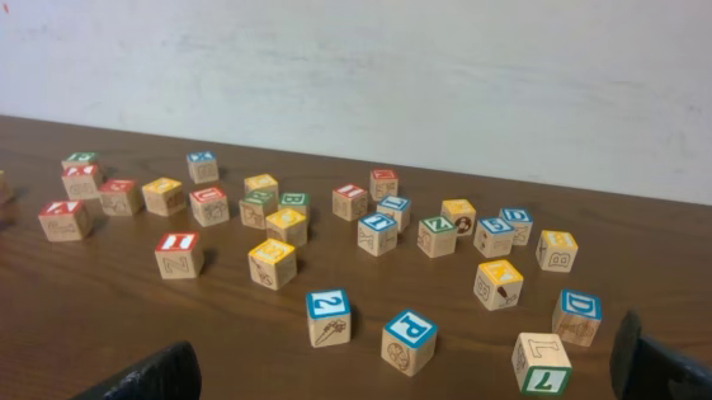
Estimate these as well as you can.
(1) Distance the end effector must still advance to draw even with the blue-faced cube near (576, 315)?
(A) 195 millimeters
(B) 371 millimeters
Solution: (A) 195 millimeters
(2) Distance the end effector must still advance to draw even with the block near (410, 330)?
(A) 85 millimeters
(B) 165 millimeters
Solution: (B) 165 millimeters
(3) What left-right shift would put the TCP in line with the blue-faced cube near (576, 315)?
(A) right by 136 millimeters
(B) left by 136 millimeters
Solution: (A) right by 136 millimeters
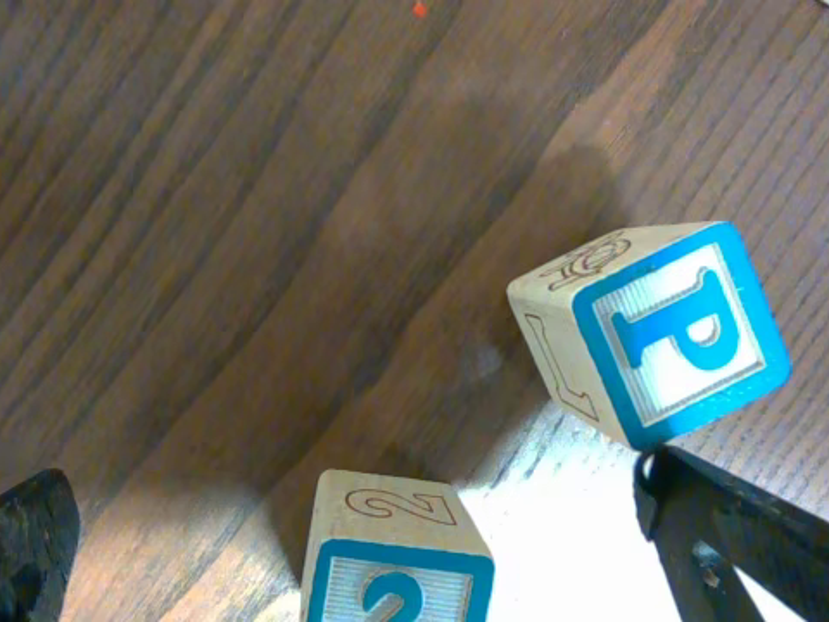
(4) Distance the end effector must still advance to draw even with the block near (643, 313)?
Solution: 9 millimeters
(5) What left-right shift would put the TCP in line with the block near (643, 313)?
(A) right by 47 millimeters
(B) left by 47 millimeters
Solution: (A) right by 47 millimeters
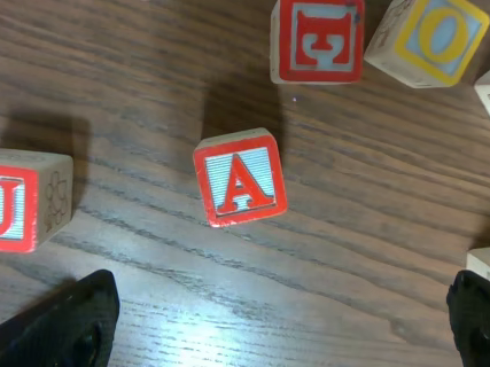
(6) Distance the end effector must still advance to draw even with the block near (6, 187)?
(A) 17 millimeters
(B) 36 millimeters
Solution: (B) 36 millimeters
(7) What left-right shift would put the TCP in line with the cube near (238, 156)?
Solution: left by 14 millimeters
